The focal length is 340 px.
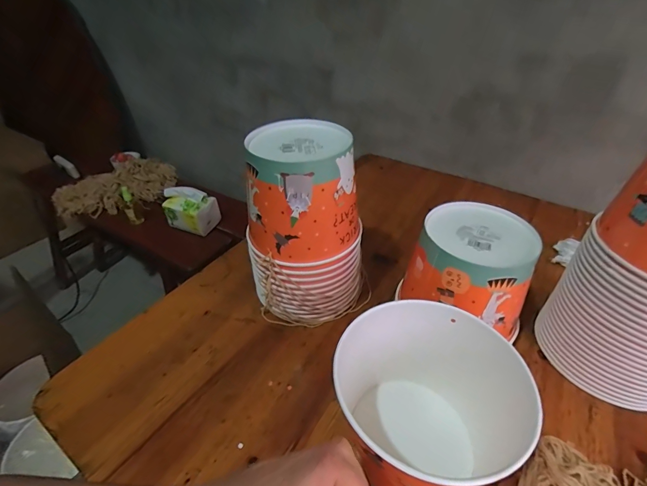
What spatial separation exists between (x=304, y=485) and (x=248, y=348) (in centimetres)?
28.2

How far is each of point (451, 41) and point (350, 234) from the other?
0.555 m

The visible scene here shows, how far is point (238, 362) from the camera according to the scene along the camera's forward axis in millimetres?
452

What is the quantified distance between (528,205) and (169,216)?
922mm

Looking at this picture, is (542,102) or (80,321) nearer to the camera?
(542,102)

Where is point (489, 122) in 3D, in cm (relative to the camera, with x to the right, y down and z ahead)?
(36.0, -25.9, 73.9)

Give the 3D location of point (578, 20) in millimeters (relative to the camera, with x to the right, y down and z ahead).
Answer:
(444, -386, 593)

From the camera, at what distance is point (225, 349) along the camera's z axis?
469 mm

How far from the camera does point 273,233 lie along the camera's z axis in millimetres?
421

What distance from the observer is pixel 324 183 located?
0.386 m

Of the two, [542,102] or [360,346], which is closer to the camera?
[360,346]

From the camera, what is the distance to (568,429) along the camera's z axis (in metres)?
0.380

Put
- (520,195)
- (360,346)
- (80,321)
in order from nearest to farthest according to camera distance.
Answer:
(360,346), (520,195), (80,321)

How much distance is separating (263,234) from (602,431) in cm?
44.6

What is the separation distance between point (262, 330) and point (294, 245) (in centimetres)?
15.0

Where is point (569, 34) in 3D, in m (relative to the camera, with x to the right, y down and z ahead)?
(0.438, -0.372, 0.609)

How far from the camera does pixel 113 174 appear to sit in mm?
1153

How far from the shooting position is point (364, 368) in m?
0.379

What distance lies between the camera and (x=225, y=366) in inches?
17.67

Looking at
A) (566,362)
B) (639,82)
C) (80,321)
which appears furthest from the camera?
(80,321)

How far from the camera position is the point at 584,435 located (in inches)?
14.79

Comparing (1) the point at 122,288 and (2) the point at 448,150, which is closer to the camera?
(2) the point at 448,150

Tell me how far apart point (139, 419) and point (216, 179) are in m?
1.141
